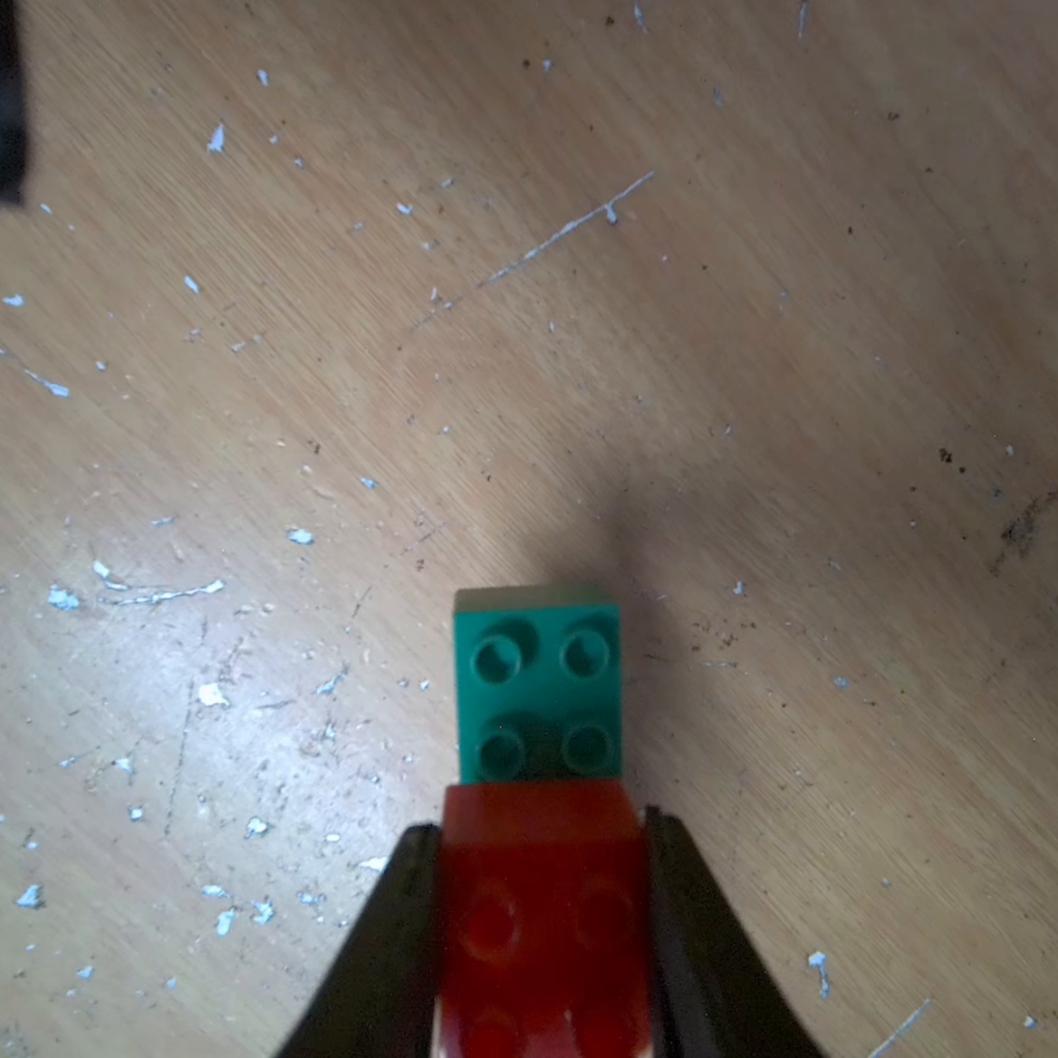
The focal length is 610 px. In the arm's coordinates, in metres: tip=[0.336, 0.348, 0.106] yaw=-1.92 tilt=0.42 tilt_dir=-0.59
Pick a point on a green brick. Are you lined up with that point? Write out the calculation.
Green brick: at (534, 685)
Where the gripper would land: (521, 858)
Error right in the picture ≈ 0.004 m
Error up in the picture ≈ 0.021 m
Picture right, in the arm's axes = (cos(yaw), sin(yaw)) = (cos(-1.92), sin(-1.92)) = (-0.342, -0.940)
Picture up, in the arm's axes = (-sin(yaw), cos(yaw)) = (0.940, -0.342)
Move = error right × picture right + error up × picture up = 0.004 × (-0.342, -0.940) + 0.021 × (0.940, -0.342) = (0.018, -0.011) m
Target = tip + move = (0.336, 0.348) + (0.018, -0.011) = (0.354, 0.337) m
Length of the move = √(0.018² + (-0.011)²) = 0.021 m
Lined up (within 0.02 m)? 0.021 ≥ 0.02, so no
